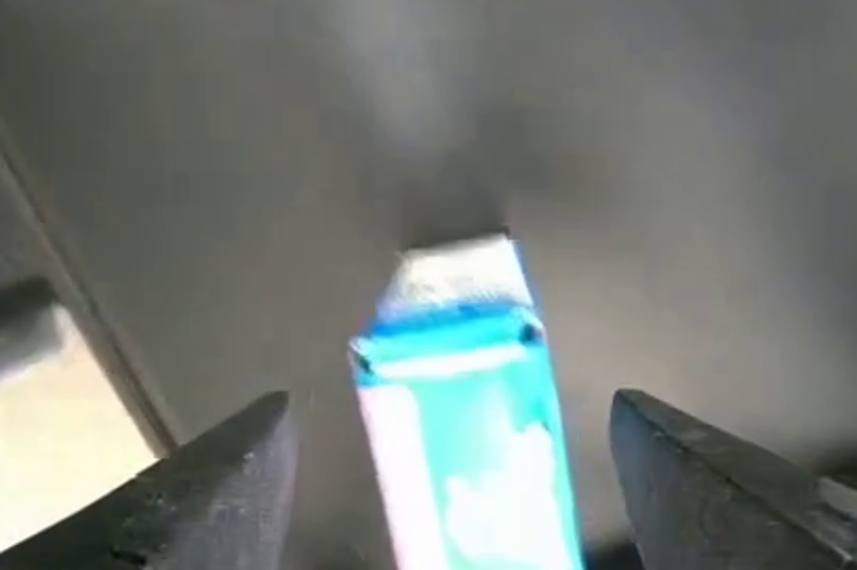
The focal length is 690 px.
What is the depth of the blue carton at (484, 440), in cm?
14.5
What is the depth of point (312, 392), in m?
0.274
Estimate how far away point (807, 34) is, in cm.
22.2
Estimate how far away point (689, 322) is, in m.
0.251
